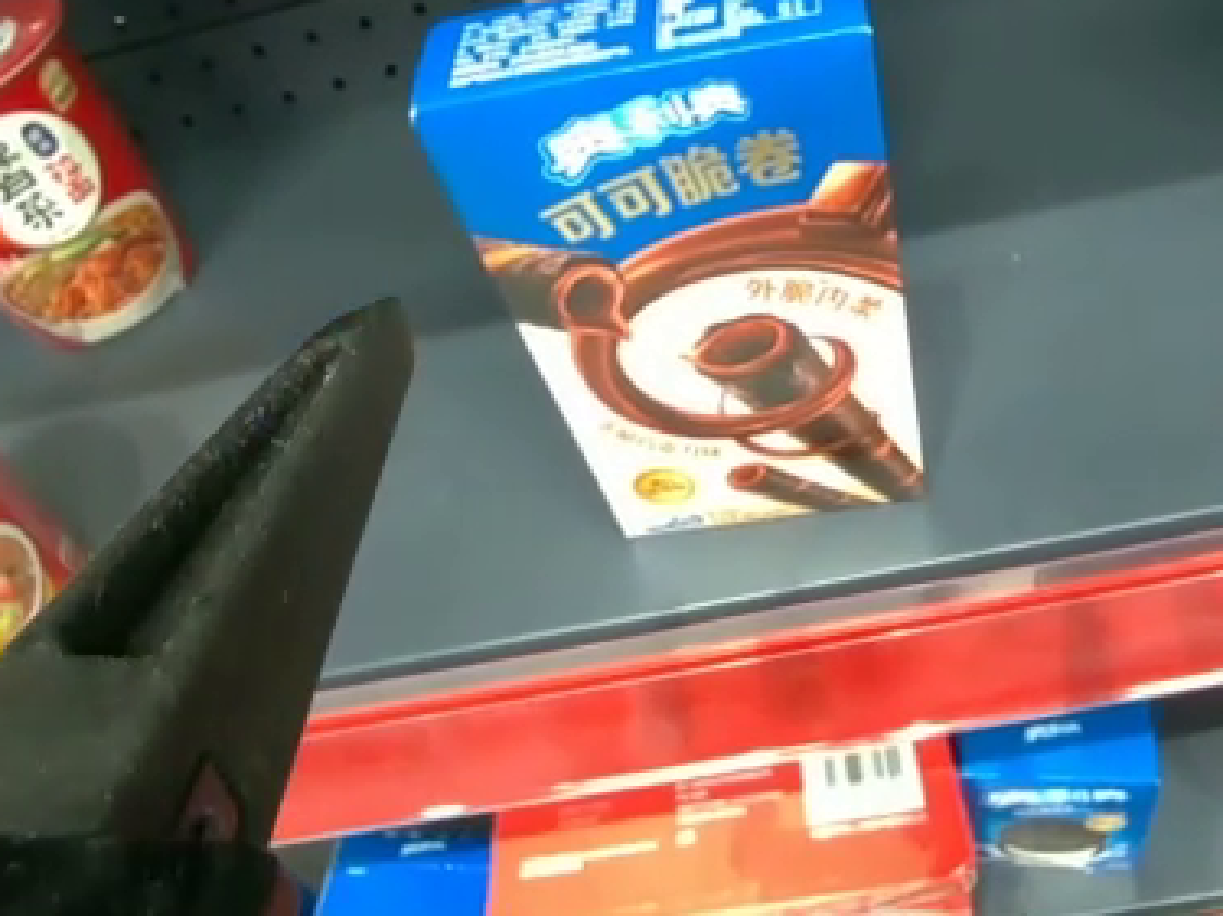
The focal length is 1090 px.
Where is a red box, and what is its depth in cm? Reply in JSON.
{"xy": [794, 855], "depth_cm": 51.5}
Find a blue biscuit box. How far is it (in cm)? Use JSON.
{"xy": [650, 122], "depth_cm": 19.9}
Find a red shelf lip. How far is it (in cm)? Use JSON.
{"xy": [1156, 620], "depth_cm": 28.5}
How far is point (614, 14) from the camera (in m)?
0.203
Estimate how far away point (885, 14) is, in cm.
45.6
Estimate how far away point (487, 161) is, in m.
0.204
